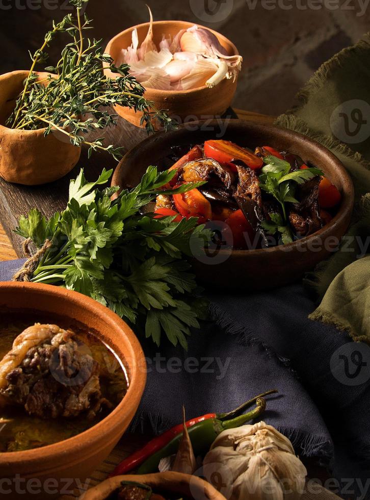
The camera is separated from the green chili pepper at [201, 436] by 23.0 inches.
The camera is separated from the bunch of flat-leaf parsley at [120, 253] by 25.2 inches.
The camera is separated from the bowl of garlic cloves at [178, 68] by 32.4 inches.
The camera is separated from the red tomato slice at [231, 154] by 28.5 inches.
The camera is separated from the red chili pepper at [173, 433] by 23.5 inches.
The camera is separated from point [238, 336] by 25.6 inches.
